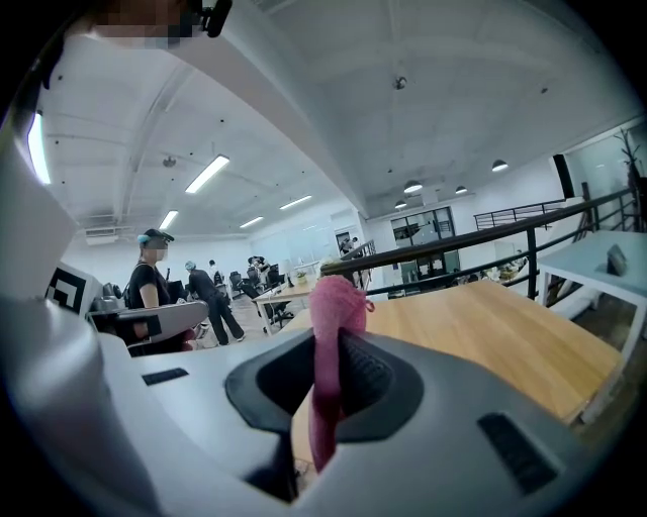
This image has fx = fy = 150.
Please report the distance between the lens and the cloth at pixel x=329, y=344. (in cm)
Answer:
9.2
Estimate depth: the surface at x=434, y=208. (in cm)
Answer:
520.0
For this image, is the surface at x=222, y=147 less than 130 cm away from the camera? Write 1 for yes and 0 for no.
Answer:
0
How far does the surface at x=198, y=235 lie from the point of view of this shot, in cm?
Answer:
424.5
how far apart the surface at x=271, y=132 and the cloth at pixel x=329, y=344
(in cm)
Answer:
353.1
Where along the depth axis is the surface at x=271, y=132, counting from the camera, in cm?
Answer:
239.4
